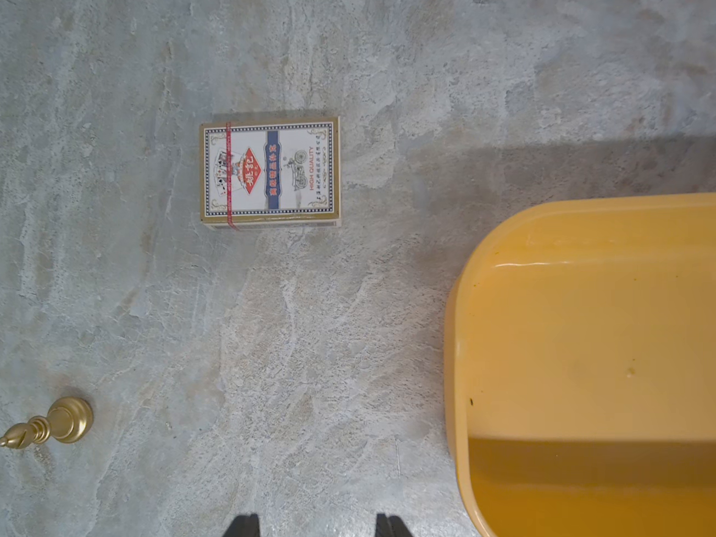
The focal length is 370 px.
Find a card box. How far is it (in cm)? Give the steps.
Position in the image: (270, 170)
Opposite edges: (200, 176), (339, 171)
Span in pixels = √((339 − 200)² + (176 − 171)²) = 139 px
Actual span ≈ 8.5 cm
Distance from the camera = focal length × actual span ÷ span in pixels = 370 × 8.5 ÷ 139 = 22.6 cm
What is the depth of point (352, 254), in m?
0.24
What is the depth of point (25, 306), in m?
0.26
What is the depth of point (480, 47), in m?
0.23
